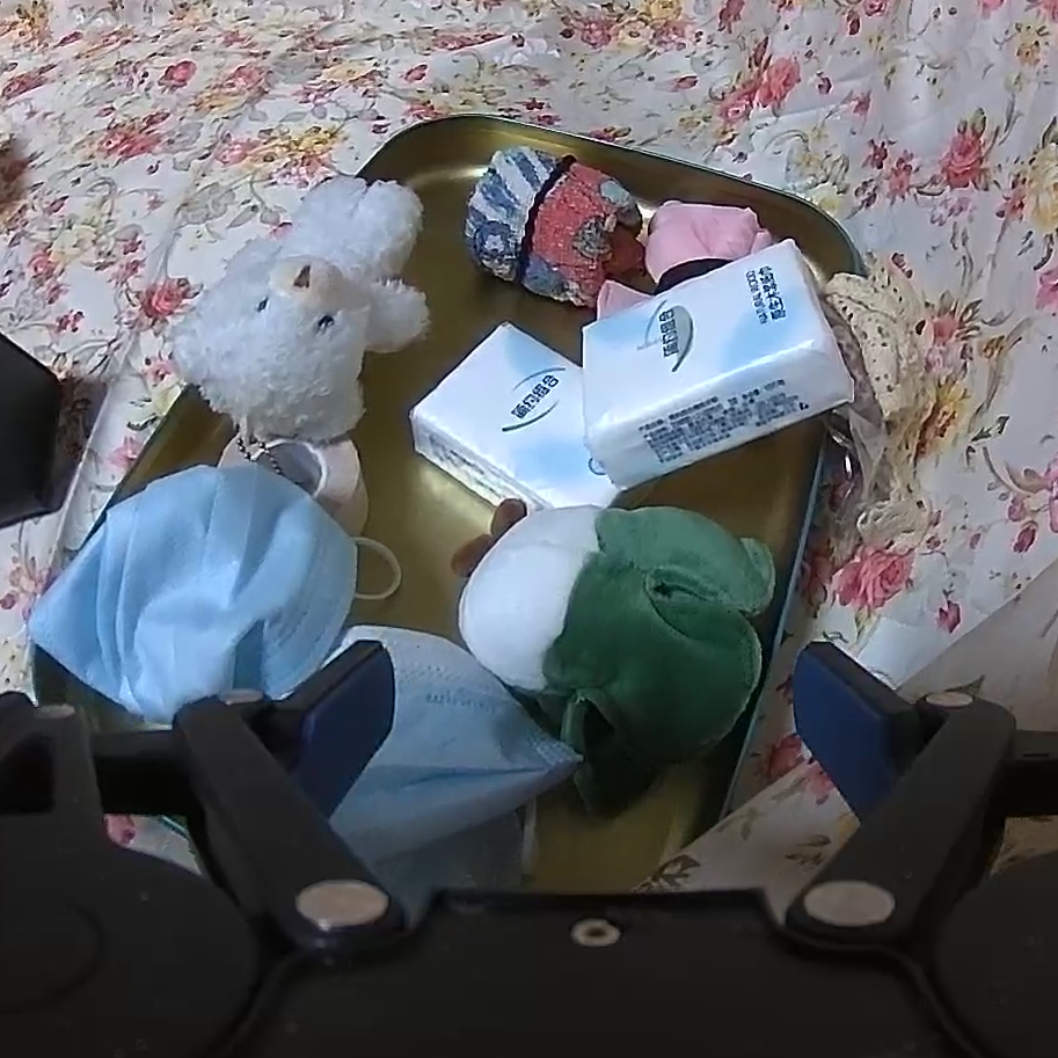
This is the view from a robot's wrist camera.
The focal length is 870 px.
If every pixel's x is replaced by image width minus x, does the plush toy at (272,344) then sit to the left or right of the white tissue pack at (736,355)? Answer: right
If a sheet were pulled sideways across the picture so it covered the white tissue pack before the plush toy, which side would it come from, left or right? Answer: right
